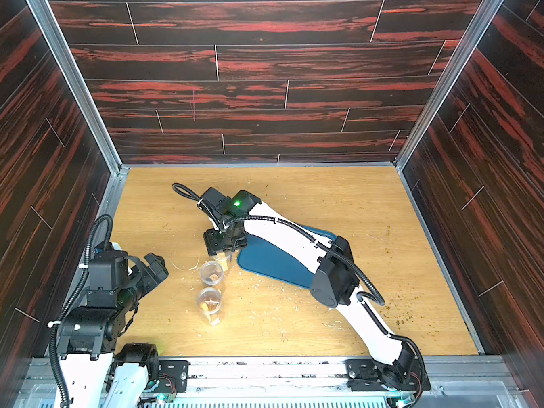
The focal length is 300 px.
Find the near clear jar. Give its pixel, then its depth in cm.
(210, 300), 79.1 cm
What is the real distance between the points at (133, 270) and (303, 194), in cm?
71.9
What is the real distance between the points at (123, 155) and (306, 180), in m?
0.756
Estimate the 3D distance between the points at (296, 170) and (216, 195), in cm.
57.8
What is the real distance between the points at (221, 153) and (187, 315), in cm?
62.6
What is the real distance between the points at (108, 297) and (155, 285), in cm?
13.5
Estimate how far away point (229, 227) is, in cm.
65.1
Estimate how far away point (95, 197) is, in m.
1.111
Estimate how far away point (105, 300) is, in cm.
50.5
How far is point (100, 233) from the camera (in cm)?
104.9
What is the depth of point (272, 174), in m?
1.211
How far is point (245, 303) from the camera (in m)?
0.874
